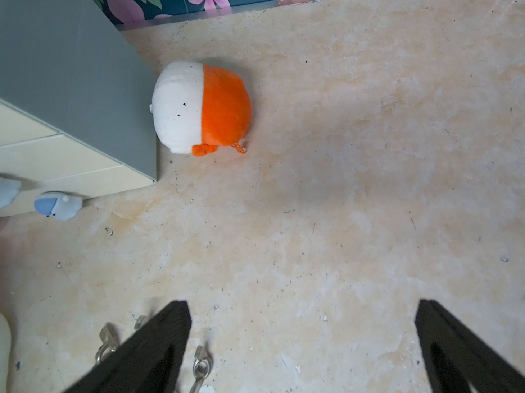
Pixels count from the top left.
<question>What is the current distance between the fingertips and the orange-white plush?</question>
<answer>193 mm</answer>
